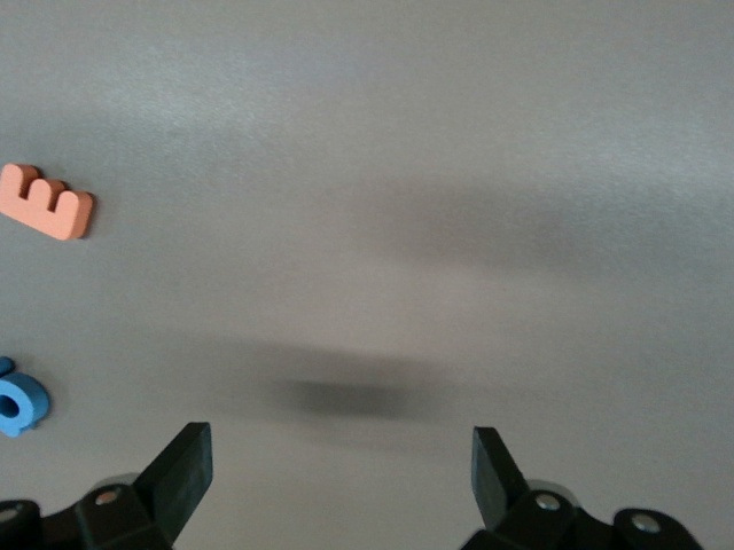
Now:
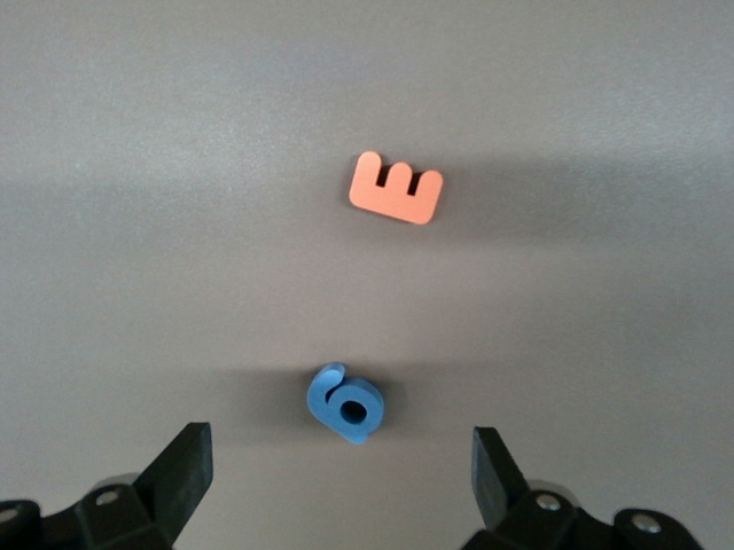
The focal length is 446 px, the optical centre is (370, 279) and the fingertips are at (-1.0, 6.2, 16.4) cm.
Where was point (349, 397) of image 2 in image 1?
[3, 391]
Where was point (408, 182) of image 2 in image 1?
[48, 199]
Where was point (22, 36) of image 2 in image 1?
out of view
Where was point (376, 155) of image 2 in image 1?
[18, 167]
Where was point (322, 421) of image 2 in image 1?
out of view
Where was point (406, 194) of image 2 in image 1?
[46, 209]
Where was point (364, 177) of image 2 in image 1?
[7, 186]
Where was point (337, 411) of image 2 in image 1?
out of view
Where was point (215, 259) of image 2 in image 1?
out of view
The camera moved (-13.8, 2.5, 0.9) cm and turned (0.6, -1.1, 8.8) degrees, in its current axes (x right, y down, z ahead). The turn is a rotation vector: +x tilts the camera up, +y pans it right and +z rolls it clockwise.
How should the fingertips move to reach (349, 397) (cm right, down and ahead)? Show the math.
Match in image 1: (3, 391)
Lens distortion: small
Corrected for the turn = (3, 391) rotated by (-0.6, 1.1, -8.8) degrees = (37, 448)
Disparity in x = 37 - 349 = -312 px
Pixels from centre = 37 - 370 = -333 px
Depth = (focal length * move right - pixels from centre * move ahead) / disparity = (446 * (-13.8) - (-333) * 0.9) / (-312) = (-6154.8 - (-299.7)) / (-312) = -5855.1 / (-312) = 18.8 cm
Right of the camera = (x - centre x) * depth / focal length = (349 - 370) * 18.8 / 446 = -0.9 cm
Down from the camera = (y - centre y) * depth / focal length = (397 - 279) * 18.8 / 446 = 5.0 cm
Offset = (right, down, depth) - fingertips = (-0.9, 5.0, 18.8) - (-1.0, 6.2, 16.4) = (0.1, -1.2, 2.4) cm
Would the fingertips close on that exact spot? no
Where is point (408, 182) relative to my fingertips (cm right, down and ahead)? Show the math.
Match in image 1: (48, 199)
Lens distortion: small
Corrected for the turn = (48, 199) rotated by (-0.6, 1.1, -8.8) degrees = (53, 254)
Disparity in x = 53 - 408 = -355 px
Pixels from centre = 53 - 370 = -317 px
Depth = (focal length * move right - pixels from centre * move ahead) / disparity = (446 * (-13.8) - (-317) * 0.9) / (-355) = (-6154.8 - (-285.3)) / (-355) = -5869.5 / (-355) = 16.5 cm
Right of the camera = (x - centre x) * depth / focal length = (408 - 370) * 16.5 / 446 = 1.4 cm
Down from the camera = (y - centre y) * depth / focal length = (182 - 279) * 16.5 / 446 = -3.6 cm
Offset = (right, down, depth) - fingertips = (1.4, -3.6, 16.5) - (-1.0, 6.2, 16.4) = (2.4, -9.8, 0.1) cm
Would the fingertips close on that exact spot? no
